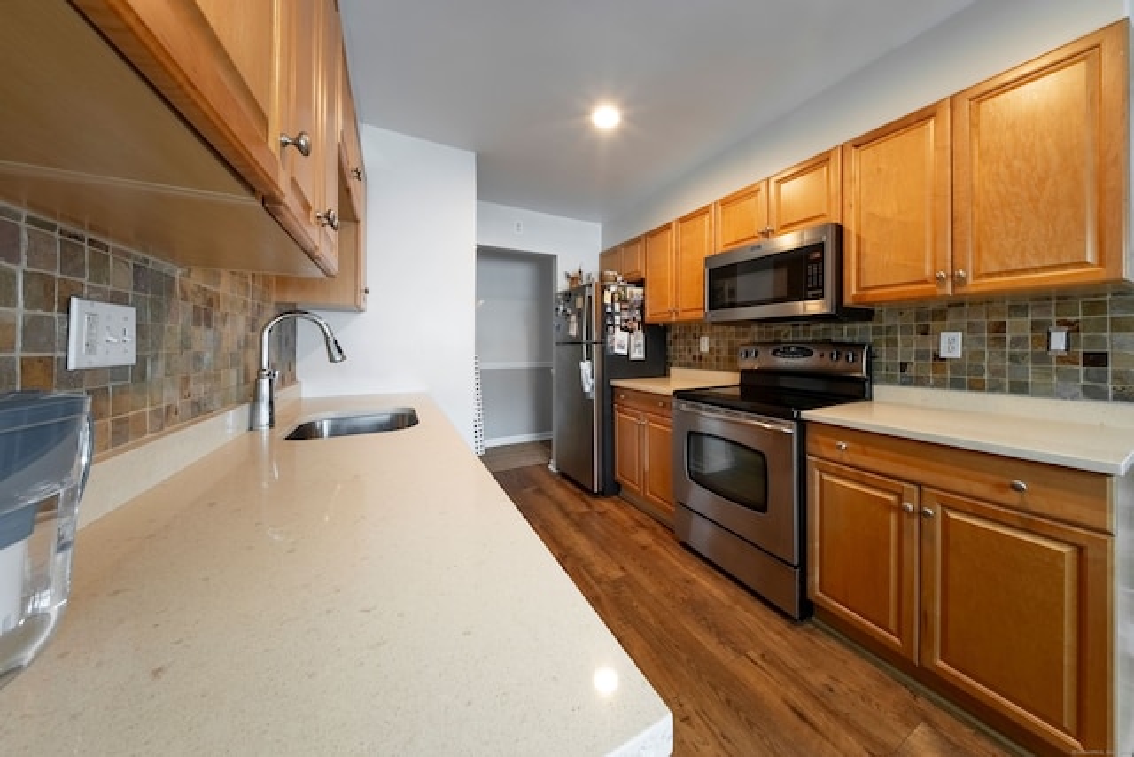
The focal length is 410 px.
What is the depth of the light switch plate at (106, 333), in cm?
66.9
